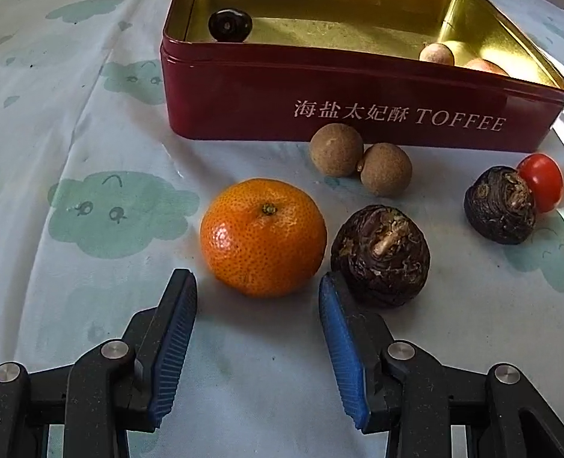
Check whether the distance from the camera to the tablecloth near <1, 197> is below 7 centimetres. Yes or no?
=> No
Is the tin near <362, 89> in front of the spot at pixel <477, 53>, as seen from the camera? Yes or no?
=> Yes
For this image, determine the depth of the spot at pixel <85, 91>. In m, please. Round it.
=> About 0.18 metres
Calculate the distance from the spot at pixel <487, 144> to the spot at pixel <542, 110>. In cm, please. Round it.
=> About 4 centimetres
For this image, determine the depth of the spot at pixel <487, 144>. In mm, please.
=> About 189 millimetres
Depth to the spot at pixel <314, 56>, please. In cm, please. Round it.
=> About 14 centimetres
